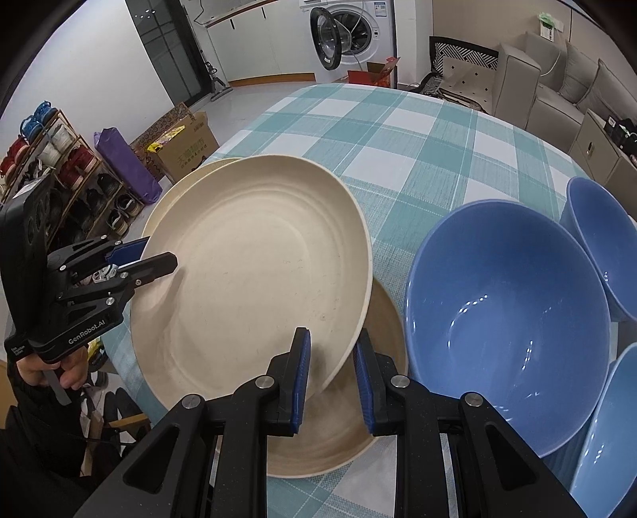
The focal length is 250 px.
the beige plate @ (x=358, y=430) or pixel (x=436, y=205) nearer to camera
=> The beige plate @ (x=358, y=430) is closer to the camera.
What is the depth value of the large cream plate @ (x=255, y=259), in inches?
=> It's 6.6 in away.
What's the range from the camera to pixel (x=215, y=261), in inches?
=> Its depth is about 6.9 in.
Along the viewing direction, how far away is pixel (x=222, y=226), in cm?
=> Close to 18.4 cm.
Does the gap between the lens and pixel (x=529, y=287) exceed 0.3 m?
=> No
